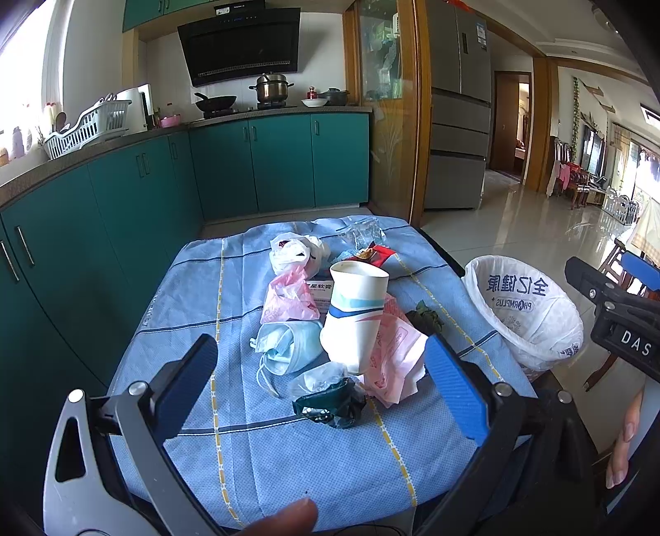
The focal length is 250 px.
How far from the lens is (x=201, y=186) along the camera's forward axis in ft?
5.280

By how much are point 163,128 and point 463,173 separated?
2.127 m

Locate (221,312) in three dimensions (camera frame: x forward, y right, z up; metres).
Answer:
(0.343, -0.143, -0.069)

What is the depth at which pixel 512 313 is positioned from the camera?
46.0 cm

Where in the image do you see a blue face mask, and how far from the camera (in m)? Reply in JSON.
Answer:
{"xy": [285, 349], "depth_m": 0.254}

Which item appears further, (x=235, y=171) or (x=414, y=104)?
(x=235, y=171)

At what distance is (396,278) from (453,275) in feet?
0.348

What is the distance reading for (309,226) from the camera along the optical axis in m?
0.556

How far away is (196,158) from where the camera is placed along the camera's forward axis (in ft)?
4.894

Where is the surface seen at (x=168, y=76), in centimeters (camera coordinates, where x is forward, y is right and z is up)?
(141.7, -130.0, 162.5)

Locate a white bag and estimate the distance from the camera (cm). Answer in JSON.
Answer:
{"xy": [295, 254], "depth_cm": 30.7}

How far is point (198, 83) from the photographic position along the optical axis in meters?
1.526

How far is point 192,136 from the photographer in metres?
1.405

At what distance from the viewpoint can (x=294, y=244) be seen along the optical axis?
0.308 m

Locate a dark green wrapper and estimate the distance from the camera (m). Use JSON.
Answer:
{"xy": [330, 402], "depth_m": 0.167}

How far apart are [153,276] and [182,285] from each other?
0.692m

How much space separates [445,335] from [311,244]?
224 millimetres

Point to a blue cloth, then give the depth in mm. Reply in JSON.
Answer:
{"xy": [198, 297], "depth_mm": 373}

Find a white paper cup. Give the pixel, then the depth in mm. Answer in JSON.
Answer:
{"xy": [354, 318], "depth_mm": 207}

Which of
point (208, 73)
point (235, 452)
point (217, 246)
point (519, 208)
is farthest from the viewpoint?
point (519, 208)

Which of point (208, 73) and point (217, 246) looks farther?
point (208, 73)

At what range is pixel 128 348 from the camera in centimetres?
28.0
